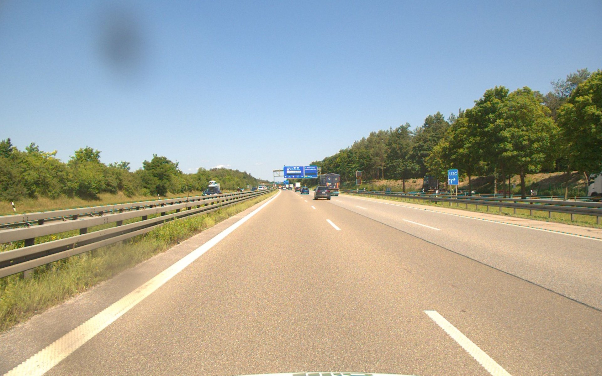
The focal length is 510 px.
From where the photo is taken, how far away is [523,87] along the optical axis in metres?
51.1

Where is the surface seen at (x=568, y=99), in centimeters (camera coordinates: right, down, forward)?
(1948, -603, 3748)

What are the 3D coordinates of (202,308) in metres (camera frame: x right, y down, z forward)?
(-1.28, 1.45, 6.23)

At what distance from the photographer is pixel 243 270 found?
358 inches

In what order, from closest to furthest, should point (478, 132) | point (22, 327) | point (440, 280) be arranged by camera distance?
1. point (22, 327)
2. point (440, 280)
3. point (478, 132)

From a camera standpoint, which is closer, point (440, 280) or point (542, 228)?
point (440, 280)

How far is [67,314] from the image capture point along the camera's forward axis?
232 inches

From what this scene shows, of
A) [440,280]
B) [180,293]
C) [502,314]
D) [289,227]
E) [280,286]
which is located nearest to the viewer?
[502,314]

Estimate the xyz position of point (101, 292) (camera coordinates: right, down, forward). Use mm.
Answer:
(-2879, 1446, 7131)

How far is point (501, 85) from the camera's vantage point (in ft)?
163

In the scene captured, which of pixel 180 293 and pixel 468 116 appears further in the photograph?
pixel 468 116

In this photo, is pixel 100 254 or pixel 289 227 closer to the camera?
pixel 100 254

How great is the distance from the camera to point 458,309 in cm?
628

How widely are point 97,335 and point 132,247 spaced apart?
19.4 feet

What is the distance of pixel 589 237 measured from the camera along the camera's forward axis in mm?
15554

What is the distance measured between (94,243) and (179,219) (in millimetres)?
6167

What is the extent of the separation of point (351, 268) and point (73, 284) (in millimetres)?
4728

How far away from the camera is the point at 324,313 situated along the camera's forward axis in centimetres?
608

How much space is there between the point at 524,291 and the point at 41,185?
2676 inches

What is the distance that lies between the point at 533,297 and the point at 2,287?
673 centimetres

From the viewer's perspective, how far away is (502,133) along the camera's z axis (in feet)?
161

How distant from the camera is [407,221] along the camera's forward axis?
71.8 feet

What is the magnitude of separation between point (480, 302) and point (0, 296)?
19.0ft
